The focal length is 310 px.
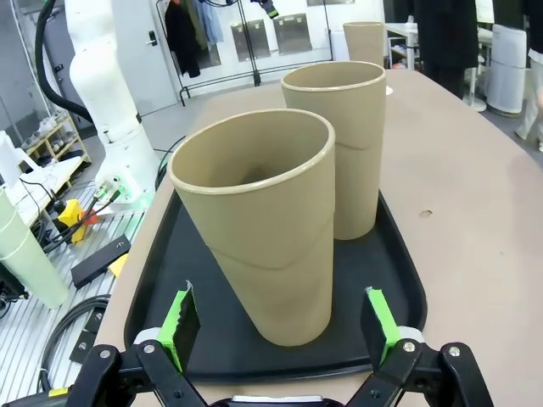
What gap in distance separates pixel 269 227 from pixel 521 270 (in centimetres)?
26.0

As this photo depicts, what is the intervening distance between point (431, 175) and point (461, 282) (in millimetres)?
171

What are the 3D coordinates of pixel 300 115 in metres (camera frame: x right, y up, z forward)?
(0.014, 0.054, 0.171)

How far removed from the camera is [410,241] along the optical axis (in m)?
0.289

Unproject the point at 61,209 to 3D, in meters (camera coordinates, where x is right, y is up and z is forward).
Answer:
(-0.514, 0.004, 0.613)

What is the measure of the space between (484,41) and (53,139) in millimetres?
4441

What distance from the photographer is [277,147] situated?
7.59 inches

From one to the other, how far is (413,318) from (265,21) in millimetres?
4278

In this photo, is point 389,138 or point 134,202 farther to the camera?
point 134,202

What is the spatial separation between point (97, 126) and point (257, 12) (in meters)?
3.781

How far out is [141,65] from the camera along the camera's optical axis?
3.535 metres

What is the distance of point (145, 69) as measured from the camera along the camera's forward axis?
3.582 meters

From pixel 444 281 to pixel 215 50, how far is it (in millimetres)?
4256

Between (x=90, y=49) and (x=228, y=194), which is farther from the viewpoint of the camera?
(x=90, y=49)

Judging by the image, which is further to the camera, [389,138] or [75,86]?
[75,86]

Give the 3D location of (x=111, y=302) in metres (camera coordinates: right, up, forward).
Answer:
(-0.178, -0.099, 0.290)

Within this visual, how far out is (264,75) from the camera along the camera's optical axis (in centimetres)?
406.8

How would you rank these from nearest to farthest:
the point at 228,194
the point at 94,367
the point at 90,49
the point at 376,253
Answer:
the point at 94,367
the point at 228,194
the point at 376,253
the point at 90,49

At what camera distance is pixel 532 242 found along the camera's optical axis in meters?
0.247

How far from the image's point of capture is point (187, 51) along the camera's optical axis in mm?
3480

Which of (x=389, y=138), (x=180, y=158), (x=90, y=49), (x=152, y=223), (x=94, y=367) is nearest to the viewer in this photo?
(x=94, y=367)

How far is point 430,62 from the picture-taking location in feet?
5.766

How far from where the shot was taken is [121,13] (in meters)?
3.049
